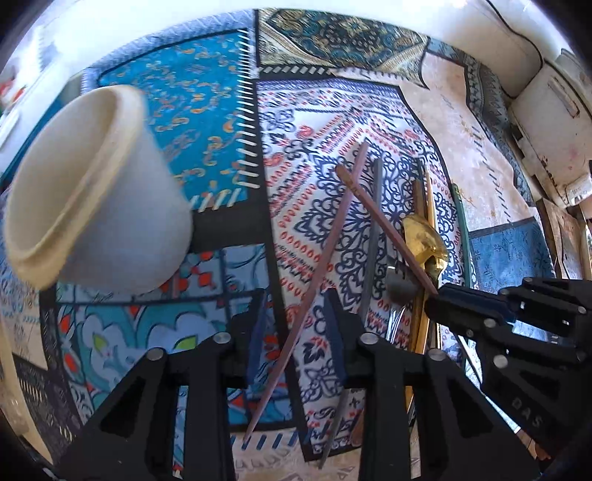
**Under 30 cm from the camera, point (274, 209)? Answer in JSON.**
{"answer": true}

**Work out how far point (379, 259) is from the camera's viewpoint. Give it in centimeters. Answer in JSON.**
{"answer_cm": 14.6}

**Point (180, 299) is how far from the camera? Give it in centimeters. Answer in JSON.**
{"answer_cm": 12.2}

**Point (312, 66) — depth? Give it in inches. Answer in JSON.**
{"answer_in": 8.3}

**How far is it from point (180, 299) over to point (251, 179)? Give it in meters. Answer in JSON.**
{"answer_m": 0.093}

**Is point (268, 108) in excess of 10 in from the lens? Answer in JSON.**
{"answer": false}

